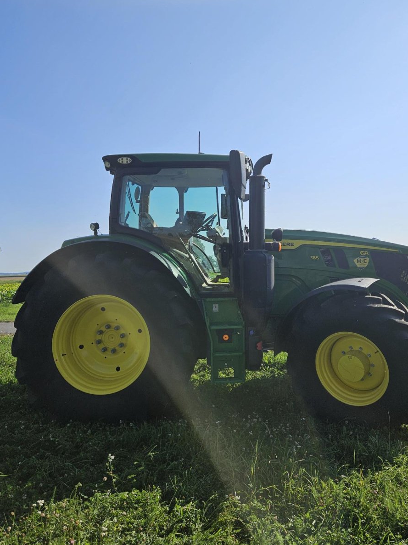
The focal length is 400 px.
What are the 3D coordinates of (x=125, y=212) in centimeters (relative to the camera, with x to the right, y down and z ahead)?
(-75, -58, 389)

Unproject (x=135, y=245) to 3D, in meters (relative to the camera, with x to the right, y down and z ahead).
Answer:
(-0.55, -0.22, 3.33)

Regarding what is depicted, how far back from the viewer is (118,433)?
3123mm

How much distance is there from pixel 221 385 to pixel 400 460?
2.04 meters

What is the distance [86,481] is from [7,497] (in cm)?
41

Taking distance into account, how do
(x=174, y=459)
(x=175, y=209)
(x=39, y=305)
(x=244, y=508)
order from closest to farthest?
(x=244, y=508) < (x=174, y=459) < (x=39, y=305) < (x=175, y=209)

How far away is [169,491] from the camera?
2470mm

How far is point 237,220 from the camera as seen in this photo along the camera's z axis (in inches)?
146

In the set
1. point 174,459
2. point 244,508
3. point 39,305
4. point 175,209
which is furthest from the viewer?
point 175,209

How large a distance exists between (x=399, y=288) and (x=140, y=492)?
10.6 feet

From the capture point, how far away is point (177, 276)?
332cm

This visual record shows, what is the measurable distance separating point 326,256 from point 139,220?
6.38ft

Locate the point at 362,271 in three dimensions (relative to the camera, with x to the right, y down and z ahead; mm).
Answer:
(1665, -9, 4125)

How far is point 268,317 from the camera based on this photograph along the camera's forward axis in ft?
12.0

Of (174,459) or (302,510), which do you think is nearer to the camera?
(302,510)

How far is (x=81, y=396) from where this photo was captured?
331 centimetres

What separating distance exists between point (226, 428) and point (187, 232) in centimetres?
175

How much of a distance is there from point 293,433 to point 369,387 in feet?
2.40

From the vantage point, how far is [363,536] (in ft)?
6.91

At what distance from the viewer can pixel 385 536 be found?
2071 millimetres

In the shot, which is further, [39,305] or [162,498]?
[39,305]

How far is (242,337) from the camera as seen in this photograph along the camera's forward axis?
345cm
